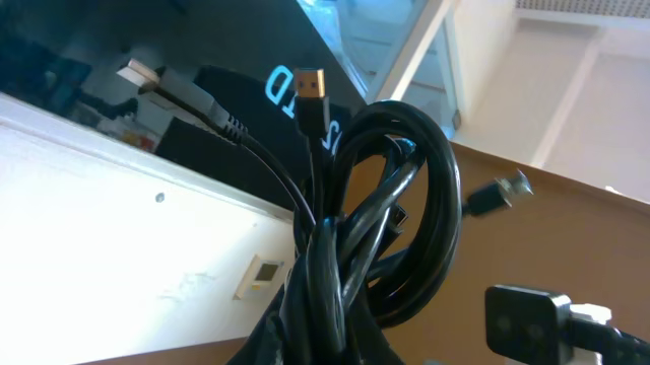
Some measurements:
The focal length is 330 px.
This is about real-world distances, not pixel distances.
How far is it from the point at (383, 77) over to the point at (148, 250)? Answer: 34in
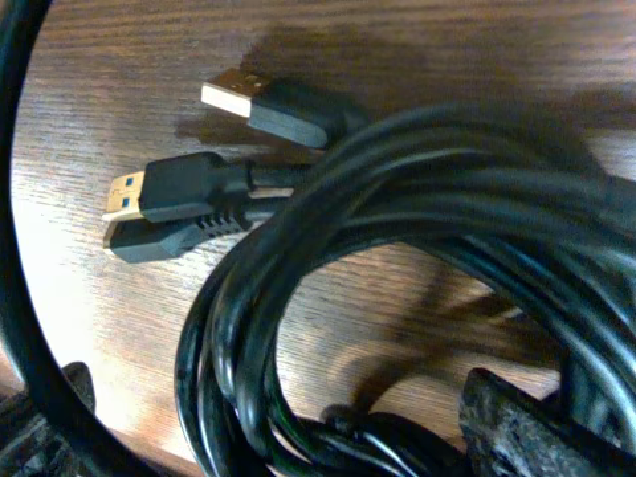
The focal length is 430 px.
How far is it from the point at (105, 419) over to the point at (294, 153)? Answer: 8in
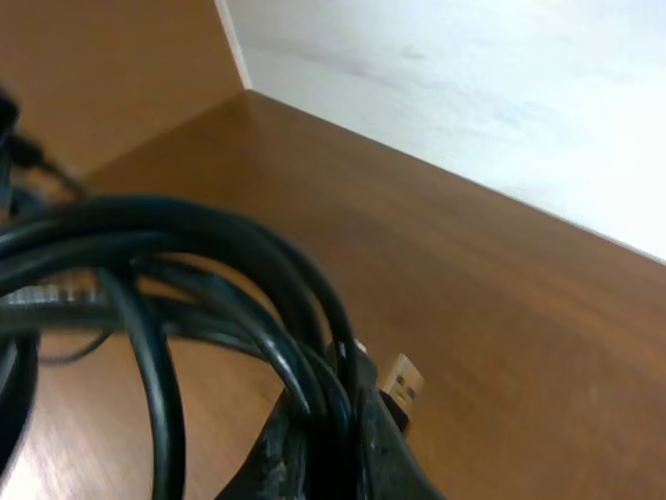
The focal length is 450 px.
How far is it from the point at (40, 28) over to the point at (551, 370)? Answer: 36in
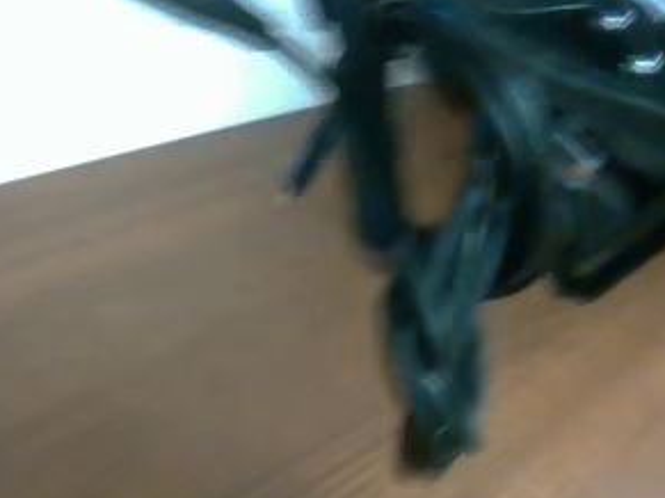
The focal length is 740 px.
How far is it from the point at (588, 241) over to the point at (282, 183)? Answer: 22in
